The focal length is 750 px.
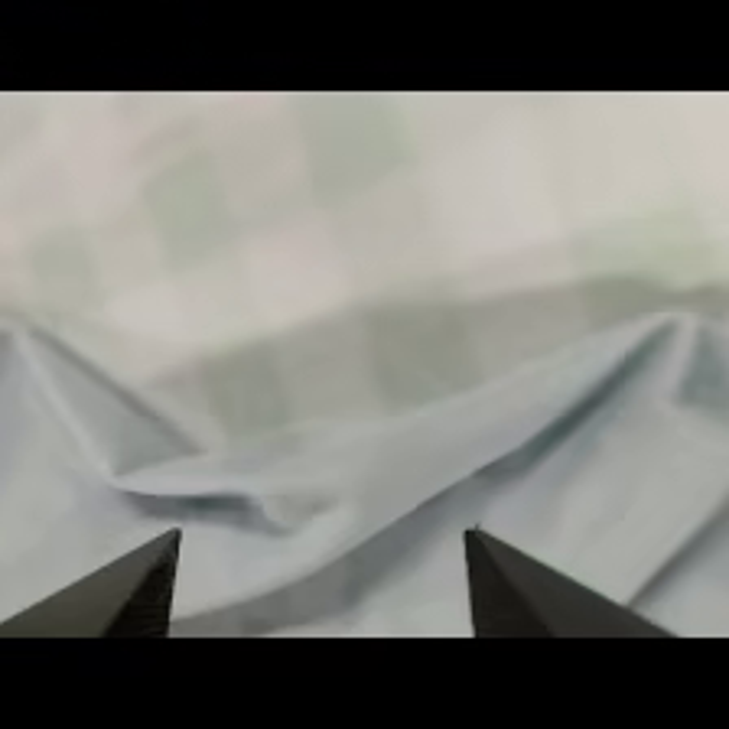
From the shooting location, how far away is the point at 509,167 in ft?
0.82

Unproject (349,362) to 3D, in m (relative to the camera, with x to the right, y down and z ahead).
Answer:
(0.013, -0.017, 0.292)

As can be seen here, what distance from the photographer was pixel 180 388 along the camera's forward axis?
33.2 cm

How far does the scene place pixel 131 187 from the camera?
32.3 cm

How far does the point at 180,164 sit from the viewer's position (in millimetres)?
309

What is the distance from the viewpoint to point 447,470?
275 mm

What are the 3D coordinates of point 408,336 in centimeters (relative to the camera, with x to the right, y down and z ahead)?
(3.4, -2.5, 27.8)

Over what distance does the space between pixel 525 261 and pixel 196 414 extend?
15.6cm

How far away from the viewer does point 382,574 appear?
11.87 inches

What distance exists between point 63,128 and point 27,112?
23 millimetres

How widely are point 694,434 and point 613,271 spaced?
5.8cm

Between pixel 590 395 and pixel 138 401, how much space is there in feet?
0.65

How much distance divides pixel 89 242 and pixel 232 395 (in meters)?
0.10

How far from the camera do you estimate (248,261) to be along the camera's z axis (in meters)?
0.31

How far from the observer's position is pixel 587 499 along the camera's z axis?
25.8cm

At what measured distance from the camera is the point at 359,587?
0.31m

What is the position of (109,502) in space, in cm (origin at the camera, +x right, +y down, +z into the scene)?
(-10.2, 4.8, 36.5)

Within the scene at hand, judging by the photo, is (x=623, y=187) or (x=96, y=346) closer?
(x=623, y=187)

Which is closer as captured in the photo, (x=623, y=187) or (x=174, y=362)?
(x=623, y=187)

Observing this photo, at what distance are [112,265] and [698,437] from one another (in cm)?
24.6
